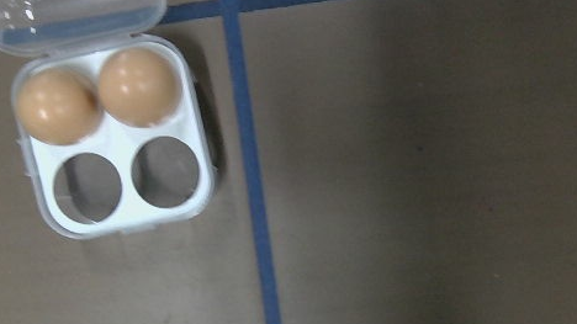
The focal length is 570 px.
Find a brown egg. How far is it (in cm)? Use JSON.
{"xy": [137, 81], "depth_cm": 29.5}
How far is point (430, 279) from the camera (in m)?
0.353
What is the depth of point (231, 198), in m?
0.355
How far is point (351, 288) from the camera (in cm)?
35.6
